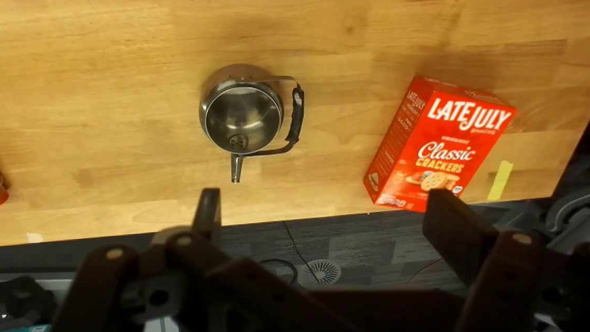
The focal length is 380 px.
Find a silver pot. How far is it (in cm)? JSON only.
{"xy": [241, 103], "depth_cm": 51.8}
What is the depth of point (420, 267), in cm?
203.0
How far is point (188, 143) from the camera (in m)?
0.591
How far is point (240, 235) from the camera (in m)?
1.775
